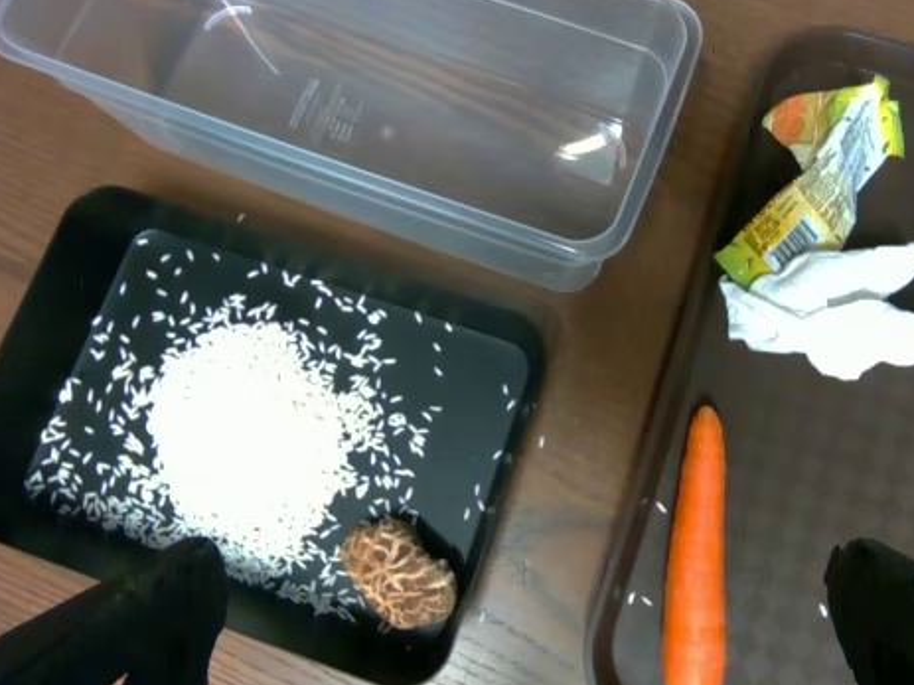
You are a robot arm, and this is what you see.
Question: Which way, left or right, should the white tissue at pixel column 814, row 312 be pushed, as seen from the camera, to bring it to the middle of the picture?
Answer: left

Question: To slide the white tissue toward the centre of the photo, which side of it should you push on, right or left?
Answer: right

Question: When a scanner sweeps this picture from top to bottom, does it reach the orange carrot earlier than the white tissue?
Answer: no

Question: To slide the orange carrot away from the centre of the photo, which side of it should you push on, left or right?
Answer: left

